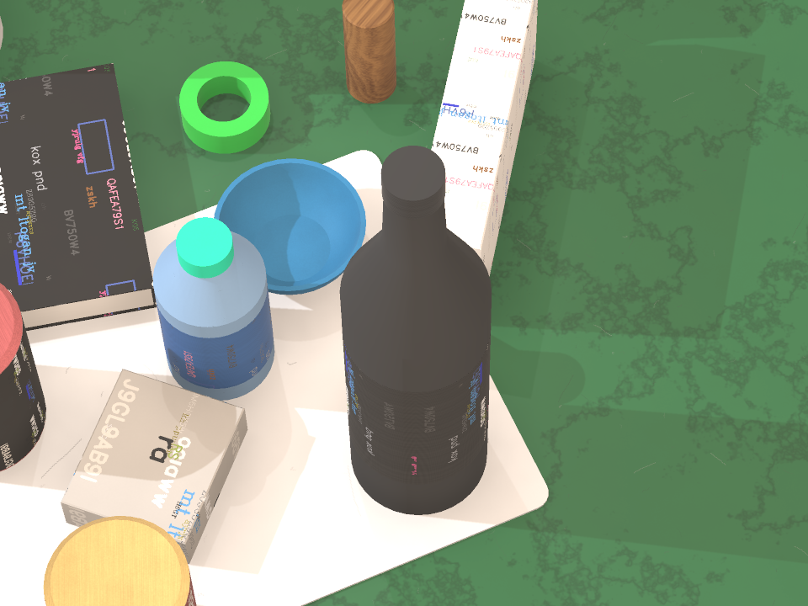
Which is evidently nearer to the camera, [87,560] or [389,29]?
[87,560]

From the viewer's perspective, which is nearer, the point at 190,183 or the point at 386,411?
the point at 386,411

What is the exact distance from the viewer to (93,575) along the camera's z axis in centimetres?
144.9

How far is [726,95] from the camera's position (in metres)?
1.712

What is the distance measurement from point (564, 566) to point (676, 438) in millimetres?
100

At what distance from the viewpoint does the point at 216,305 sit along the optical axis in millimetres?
1536

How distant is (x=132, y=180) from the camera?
1660 mm

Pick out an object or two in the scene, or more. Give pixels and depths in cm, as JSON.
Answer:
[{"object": "bottle", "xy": [214, 310], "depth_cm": 153.7}]

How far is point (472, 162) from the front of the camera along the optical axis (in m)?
1.589

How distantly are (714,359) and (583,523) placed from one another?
0.416 feet

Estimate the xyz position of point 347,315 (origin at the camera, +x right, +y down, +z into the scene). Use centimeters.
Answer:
(-2.8, 0.6, 142.9)

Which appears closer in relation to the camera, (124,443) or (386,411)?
(386,411)

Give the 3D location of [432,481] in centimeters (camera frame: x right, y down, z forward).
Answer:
(1.5, 9.6, 154.6)

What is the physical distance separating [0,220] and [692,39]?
0.428 m

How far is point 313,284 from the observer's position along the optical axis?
5.304ft

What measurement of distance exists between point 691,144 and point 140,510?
0.400 metres

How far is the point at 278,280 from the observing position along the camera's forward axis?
1649 mm

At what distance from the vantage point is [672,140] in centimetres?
169.8
